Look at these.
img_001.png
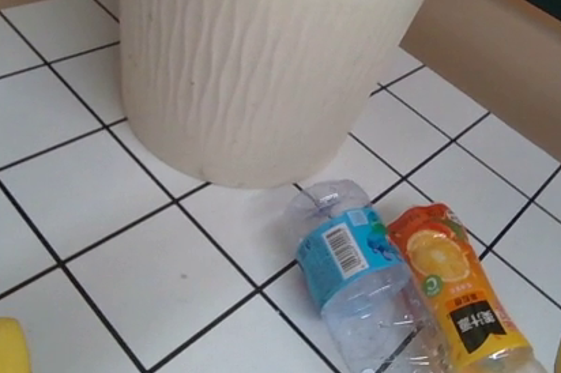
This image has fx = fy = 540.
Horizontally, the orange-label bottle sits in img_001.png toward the right.
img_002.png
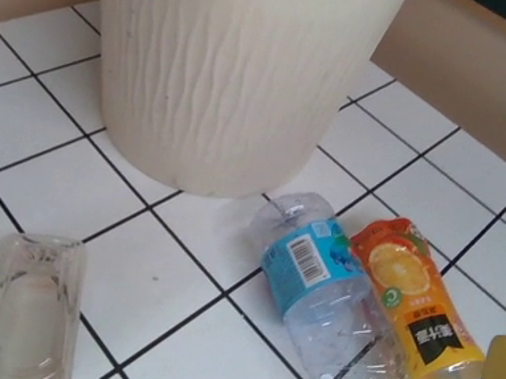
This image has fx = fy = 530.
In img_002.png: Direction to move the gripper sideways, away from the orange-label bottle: left.
